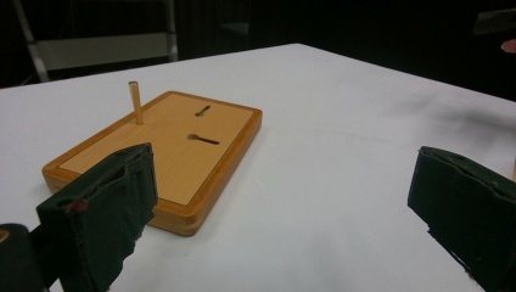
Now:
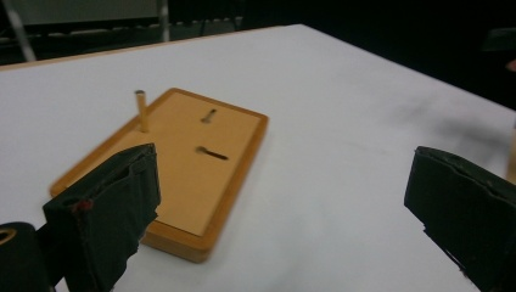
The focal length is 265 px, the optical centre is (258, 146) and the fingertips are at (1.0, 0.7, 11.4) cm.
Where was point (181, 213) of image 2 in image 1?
[169, 187]
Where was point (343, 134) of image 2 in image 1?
[340, 126]
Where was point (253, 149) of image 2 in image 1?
[246, 136]
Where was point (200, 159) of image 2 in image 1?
[192, 144]
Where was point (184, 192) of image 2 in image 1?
[173, 170]
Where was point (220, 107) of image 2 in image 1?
[215, 104]
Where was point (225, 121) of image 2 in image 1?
[219, 114]
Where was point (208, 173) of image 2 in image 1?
[199, 155]
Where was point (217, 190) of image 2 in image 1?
[207, 168]
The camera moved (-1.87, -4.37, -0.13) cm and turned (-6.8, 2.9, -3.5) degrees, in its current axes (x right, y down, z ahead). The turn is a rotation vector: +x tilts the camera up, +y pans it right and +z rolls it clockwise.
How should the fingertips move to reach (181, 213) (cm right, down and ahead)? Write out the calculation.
In image 1: (169, 187)
Lens distortion: small
Corrected for the turn = (169, 187) rotated by (6.8, -2.9, 3.5) degrees = (153, 150)
Disparity in y = 150 − 213 = -63 px
Pixels from centre = 150 − 146 = 4 px
Depth = (focal length × move down − pixels from centre × move ahead) / disparity = (265 × (-4.37) − 4 × (-0.13)) / (-63) = (-1158.05 − (-0.52)) / (-63) = -1157.53 / (-63) = 18.4 cm
Right of the camera = (x − centre x) × depth / focal length = (181 − 258) × 18.4 / 265 = -5.3 cm
Down from the camera = (y − centre y) × depth / focal length = (213 − 146) × 18.4 / 265 = 4.7 cm
Offset = (right, down, depth) − fingertips = (-5.3, 4.7, 18.4) − (1.0, 0.7, 11.4) = (-6.3, 4.0, 7.0) cm
Would the fingertips close on that exact spot? no
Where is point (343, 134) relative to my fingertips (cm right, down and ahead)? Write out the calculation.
In image 1: (340, 126)
Lens distortion: small
Corrected for the turn = (340, 126) rotated by (6.8, -2.9, 3.5) degrees = (329, 99)
Disparity in y = 99 − 134 = -35 px
Pixels from centre = 99 − 146 = -47 px
Depth = (focal length × move down − pixels from centre × move ahead) / disparity = (265 × (-4.37) − (-47) × (-0.13)) / (-35) = (-1158.05 − 6.11) / (-35) = -1164.16 / (-35) = 33.3 cm
Right of the camera = (x − centre x) × depth / focal length = (343 − 258) × 33.3 / 265 = 10.7 cm
Down from the camera = (y − centre y) × depth / focal length = (134 − 146) × 33.3 / 265 = -1.5 cm
Offset = (right, down, depth) − fingertips = (10.7, -1.5, 33.3) − (1.0, 0.7, 11.4) = (9.7, -2.2, 21.9) cm
Would the fingertips close on that exact spot? no
